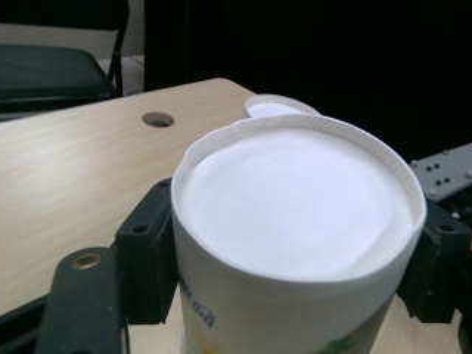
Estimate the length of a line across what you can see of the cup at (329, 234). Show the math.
Physical size ≈ 5.4 cm
Opposite edges: (174, 234), (419, 234)
Size in pixels = 419 - 174 = 245 px
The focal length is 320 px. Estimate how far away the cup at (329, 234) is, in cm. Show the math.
Depth = focal length · physical size / size in pixels = 320 · 5.4 / 245 = 7.1 cm
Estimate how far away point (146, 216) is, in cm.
7.8
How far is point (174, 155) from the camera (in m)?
0.440
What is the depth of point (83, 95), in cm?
100.5
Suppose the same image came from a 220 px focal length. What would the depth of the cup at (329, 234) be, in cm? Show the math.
Depth = focal length · physical size / size in pixels = 220 · 5.4 / 245 = 4.8 cm
